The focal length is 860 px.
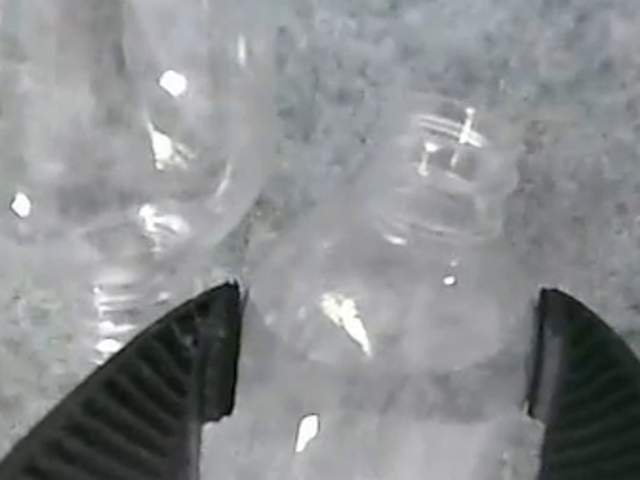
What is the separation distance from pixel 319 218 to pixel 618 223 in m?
0.047

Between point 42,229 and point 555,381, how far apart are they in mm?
83

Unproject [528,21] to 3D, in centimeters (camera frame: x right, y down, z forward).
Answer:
(3.0, -3.1, 11.8)

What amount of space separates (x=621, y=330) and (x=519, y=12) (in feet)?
0.191

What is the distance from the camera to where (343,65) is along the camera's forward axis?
0.124 metres

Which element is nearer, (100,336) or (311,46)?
(311,46)

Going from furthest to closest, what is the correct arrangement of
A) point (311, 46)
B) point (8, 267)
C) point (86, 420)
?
point (8, 267) → point (311, 46) → point (86, 420)

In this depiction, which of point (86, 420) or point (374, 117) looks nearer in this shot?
point (86, 420)

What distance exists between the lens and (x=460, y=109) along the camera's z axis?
0.126 metres

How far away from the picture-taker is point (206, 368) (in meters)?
0.119

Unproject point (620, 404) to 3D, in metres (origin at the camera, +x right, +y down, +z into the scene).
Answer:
(0.037, 0.020, 0.106)

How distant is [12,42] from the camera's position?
127mm

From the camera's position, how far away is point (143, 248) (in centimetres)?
14.2

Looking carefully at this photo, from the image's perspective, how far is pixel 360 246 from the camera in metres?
0.130

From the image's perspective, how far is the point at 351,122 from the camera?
12.8 centimetres

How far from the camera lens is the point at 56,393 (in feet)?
0.520

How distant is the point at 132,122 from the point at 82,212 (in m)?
0.018
